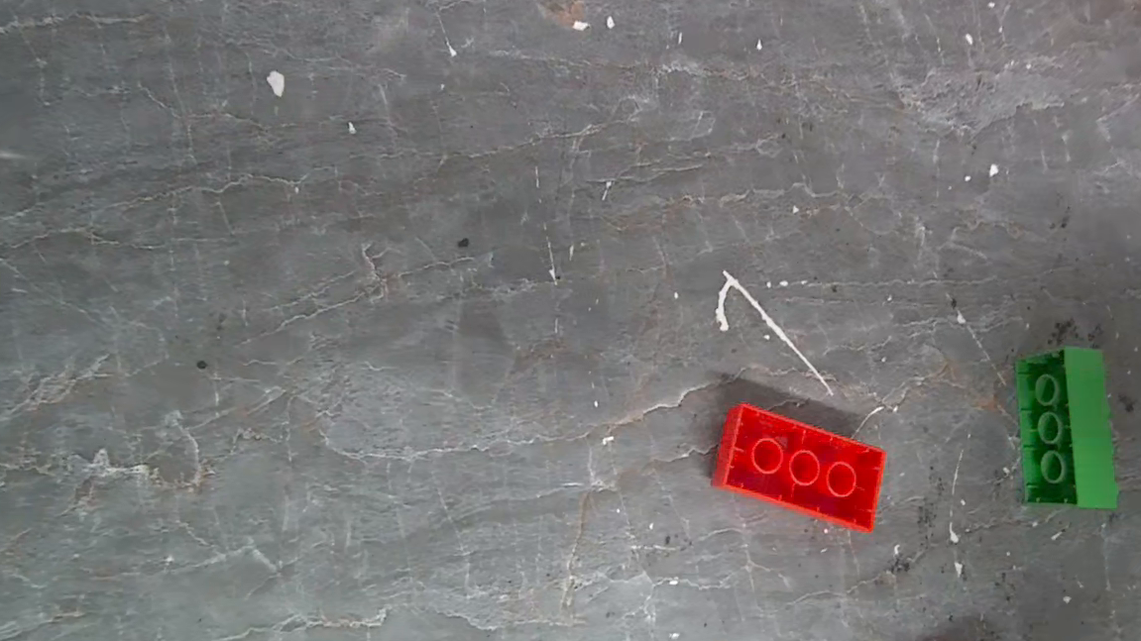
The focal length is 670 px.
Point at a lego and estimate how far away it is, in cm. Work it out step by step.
Pixel: (782, 460)
Edge pixels: (789, 506), (814, 428)
Size in the image = sqrt((814 - 789)**2 + (506 - 428)**2) = 82 px
Physical size ~ 3.2 cm
Distance from the camera = focal length * physical size / size in the image = 670 * 3.2 / 82 = 26.1 cm
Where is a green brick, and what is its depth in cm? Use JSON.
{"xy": [1060, 380], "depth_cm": 29.2}
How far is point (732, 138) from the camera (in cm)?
30.9
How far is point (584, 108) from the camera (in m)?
0.297
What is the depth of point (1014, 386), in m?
0.314
